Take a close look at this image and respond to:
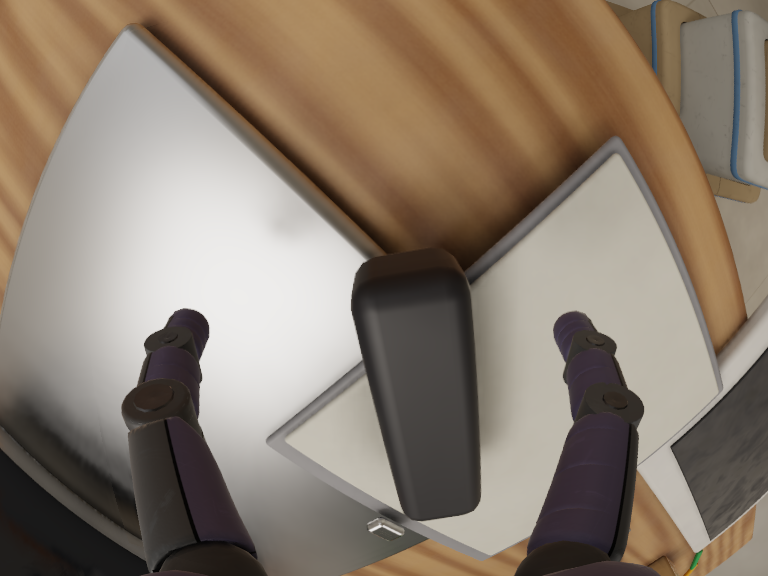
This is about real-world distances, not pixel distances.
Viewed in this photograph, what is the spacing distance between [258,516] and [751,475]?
692mm

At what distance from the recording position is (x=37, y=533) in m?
0.219

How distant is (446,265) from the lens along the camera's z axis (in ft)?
0.488

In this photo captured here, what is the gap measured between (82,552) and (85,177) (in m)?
0.402

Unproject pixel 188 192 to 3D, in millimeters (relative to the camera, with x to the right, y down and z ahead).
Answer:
(-107, -52, 183)

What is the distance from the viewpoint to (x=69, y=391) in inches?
9.33

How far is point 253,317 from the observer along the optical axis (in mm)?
212

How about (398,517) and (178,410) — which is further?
(398,517)

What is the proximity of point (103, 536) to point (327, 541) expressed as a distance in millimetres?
278

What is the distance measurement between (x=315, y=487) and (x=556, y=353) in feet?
0.687

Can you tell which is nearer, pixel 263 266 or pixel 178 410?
pixel 178 410

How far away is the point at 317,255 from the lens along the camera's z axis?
0.199 m

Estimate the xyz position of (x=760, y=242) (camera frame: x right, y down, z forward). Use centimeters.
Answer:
(159.0, -19.2, 101.7)

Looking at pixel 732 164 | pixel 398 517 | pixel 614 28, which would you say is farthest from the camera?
pixel 732 164

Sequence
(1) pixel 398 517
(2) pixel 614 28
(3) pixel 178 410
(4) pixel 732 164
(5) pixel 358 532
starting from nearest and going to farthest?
(3) pixel 178 410, (2) pixel 614 28, (1) pixel 398 517, (5) pixel 358 532, (4) pixel 732 164

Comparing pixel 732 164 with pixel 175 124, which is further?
pixel 732 164

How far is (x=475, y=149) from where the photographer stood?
19.6cm

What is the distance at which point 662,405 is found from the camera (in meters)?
0.231

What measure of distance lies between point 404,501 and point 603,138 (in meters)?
0.245

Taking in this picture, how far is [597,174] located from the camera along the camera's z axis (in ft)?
0.559

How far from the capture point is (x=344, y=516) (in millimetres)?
288

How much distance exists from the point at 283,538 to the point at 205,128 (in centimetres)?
35.7

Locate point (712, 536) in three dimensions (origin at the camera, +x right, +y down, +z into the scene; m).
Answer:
(0.626, 0.473, 0.407)
